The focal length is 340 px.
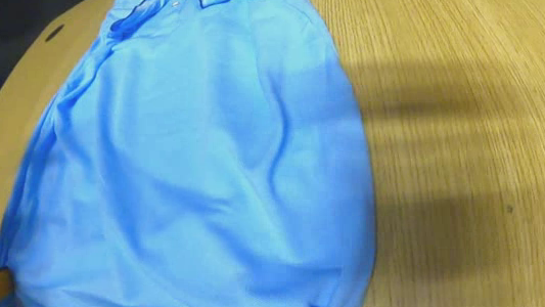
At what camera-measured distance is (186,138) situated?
0.205m

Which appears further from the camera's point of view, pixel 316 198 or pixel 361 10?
pixel 361 10

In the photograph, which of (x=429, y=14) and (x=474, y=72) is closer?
(x=474, y=72)

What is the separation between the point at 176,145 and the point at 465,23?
22.7cm

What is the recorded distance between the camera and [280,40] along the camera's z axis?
225 millimetres

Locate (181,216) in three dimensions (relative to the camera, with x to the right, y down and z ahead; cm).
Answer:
(-5.2, 3.8, 17.6)

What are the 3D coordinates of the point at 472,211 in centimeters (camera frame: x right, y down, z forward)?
(9.4, 2.9, 13.1)

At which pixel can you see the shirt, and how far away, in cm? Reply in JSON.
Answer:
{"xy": [196, 170], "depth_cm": 18.9}

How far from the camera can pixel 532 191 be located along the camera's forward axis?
0.124m

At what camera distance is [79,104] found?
28.5 cm

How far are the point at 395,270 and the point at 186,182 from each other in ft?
0.413

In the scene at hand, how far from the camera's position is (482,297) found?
0.109 metres

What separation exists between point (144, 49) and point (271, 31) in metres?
0.136

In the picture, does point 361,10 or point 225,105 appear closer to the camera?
point 225,105

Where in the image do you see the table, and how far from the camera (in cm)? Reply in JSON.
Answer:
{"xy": [544, 161], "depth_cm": 12.9}

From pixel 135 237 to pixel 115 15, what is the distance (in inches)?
13.87

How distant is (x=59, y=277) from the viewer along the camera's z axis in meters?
0.185

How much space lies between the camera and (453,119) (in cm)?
15.9

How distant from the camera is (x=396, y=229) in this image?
139mm
